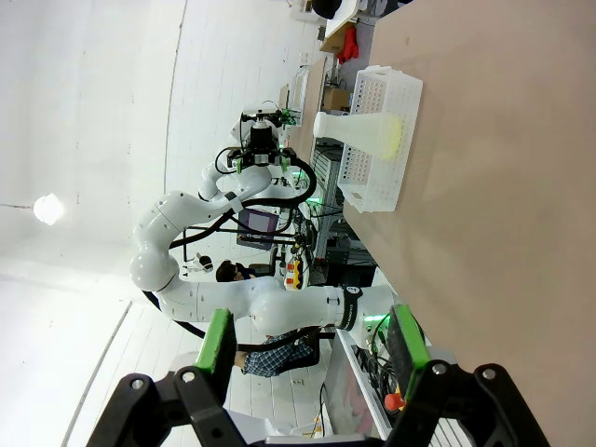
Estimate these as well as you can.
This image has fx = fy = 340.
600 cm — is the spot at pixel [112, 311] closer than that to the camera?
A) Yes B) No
A
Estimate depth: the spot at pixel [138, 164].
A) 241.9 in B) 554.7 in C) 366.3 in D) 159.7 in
D
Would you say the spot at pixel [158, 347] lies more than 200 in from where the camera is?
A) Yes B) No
B
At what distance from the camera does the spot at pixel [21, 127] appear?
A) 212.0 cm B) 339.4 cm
B
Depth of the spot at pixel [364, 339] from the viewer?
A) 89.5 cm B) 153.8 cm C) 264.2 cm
A
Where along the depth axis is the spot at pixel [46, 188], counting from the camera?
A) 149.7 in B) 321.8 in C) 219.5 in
A
